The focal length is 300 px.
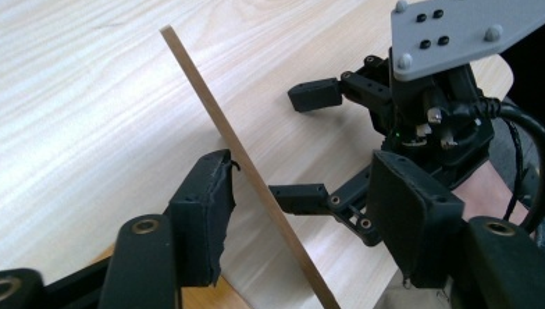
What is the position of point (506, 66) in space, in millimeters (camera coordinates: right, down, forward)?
(289, -109, 368)

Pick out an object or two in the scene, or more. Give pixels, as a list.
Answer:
- panel (259,187)

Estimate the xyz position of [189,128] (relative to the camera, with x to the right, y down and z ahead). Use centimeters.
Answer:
(-6.3, -1.9, 22.9)

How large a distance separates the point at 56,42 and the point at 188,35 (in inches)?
3.78

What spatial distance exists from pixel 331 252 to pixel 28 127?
0.744 ft

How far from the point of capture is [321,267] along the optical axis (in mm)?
220

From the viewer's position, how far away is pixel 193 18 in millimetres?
264

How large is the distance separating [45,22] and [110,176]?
129 mm

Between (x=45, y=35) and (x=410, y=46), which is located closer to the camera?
(x=410, y=46)

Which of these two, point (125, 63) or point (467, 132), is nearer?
point (467, 132)

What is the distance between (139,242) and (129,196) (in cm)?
15.3

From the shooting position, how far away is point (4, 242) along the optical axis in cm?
17.5

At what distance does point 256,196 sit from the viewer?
0.741ft

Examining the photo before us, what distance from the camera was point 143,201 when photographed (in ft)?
0.667

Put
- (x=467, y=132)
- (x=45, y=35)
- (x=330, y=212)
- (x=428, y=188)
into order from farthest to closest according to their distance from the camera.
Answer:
(x=45, y=35) → (x=330, y=212) → (x=467, y=132) → (x=428, y=188)

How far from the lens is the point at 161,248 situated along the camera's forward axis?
0.205ft

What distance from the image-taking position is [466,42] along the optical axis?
0.410 feet

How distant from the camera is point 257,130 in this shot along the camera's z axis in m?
0.246
